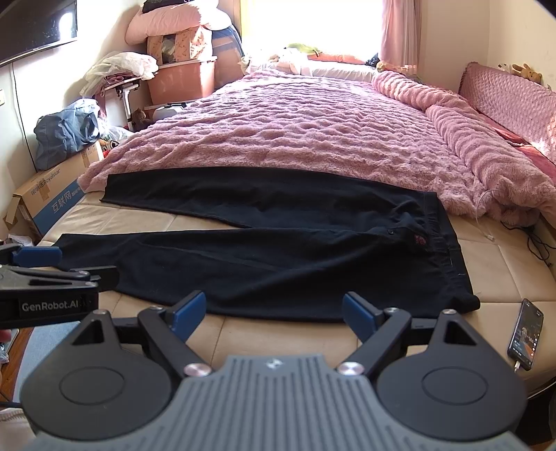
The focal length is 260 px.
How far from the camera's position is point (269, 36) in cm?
207.2

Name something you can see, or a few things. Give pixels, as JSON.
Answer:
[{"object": "phone", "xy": [526, 335]}]

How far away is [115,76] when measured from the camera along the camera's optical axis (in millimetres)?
1236

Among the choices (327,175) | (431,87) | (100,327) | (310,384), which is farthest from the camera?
(431,87)

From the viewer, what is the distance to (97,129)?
1.212 m

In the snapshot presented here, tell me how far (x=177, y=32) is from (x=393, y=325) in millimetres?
2276

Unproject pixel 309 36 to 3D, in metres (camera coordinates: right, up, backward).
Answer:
(0.353, 2.011, -2.076)

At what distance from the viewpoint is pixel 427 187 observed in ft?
1.976

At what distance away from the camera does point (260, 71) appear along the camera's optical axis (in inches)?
74.93

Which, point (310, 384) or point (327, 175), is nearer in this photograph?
point (310, 384)

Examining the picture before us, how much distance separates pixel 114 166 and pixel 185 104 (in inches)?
49.94

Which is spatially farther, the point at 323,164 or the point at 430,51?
the point at 430,51

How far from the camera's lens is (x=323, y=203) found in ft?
1.872

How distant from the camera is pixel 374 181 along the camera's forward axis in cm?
61.5

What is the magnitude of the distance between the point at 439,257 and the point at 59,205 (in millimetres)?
1644

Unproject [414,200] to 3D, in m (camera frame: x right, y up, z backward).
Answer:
(0.341, 0.081, -0.567)

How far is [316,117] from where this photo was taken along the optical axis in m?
0.969

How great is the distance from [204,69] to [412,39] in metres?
1.859
